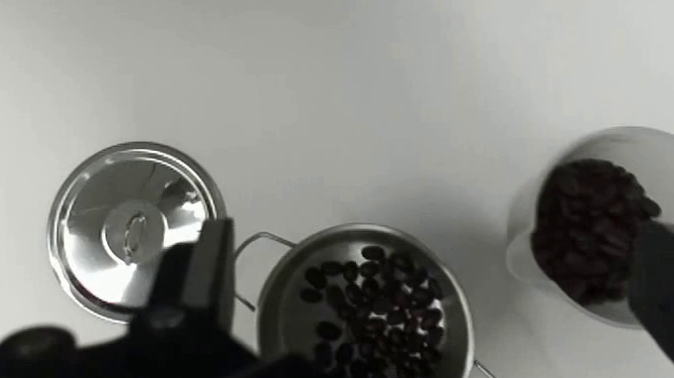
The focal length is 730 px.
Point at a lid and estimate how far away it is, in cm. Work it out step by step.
Position in the image: (135, 202)
Opposite edges: (64, 288), (183, 153)
Size in pixels = √((183 − 64)² + (288 − 153)²) = 180 px
Actual size ≈ 10.1 cm
Distance = focal length × actual size / size in pixels = 730 × 10.1 / 180 = 41.0 cm
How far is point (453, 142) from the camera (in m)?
0.402
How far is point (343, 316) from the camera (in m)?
0.335
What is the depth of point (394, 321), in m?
0.333
